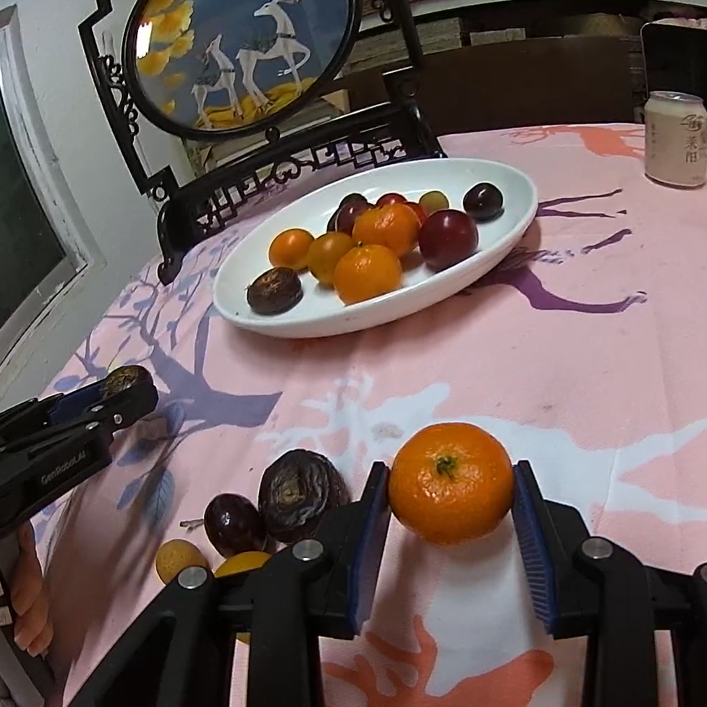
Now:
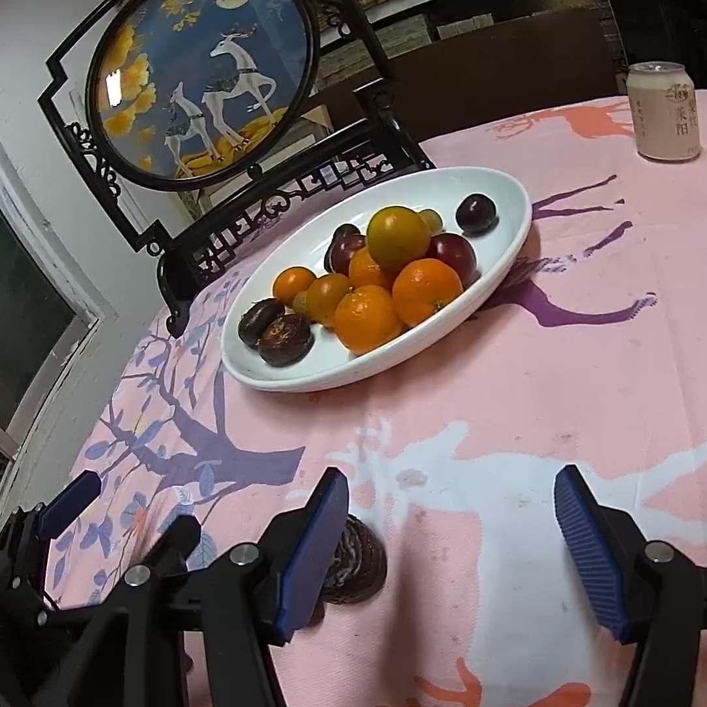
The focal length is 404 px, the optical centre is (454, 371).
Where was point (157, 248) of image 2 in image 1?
[162, 194]
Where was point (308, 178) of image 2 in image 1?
[322, 151]
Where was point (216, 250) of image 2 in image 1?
[220, 206]
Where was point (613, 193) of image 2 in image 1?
[616, 204]
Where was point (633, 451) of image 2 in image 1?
[612, 428]
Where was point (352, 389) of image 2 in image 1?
[338, 341]
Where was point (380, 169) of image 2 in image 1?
[393, 153]
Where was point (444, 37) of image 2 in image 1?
[475, 44]
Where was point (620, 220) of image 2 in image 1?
[620, 227]
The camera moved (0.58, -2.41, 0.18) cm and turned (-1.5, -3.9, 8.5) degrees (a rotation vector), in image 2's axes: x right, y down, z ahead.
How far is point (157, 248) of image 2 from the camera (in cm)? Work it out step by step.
Same point in image 1: (162, 194)
Lens distortion: too large to triangulate
Estimated depth ≈ 42.4 cm
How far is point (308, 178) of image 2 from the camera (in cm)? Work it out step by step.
Same point in image 1: (322, 151)
Lens distortion: too large to triangulate
Estimated depth ≈ 44.2 cm
